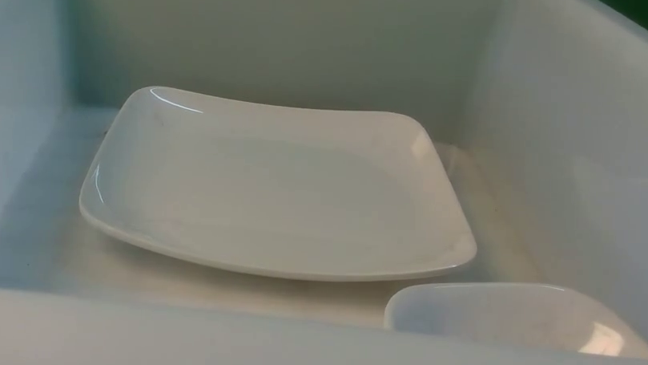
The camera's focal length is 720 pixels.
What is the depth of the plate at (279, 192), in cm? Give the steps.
Actual span ≈ 22.9 cm
Edge pixels: (90, 167), (460, 209)
Span in pixels = √((460 - 90)² + (209 - 167)²) = 372 px
Distance from the camera = focal length × actual span / span in pixels = 720 × 22.9 / 372 = 44.3 cm
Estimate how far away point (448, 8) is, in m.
0.52
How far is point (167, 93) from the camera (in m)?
0.54
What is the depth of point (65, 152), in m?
0.49
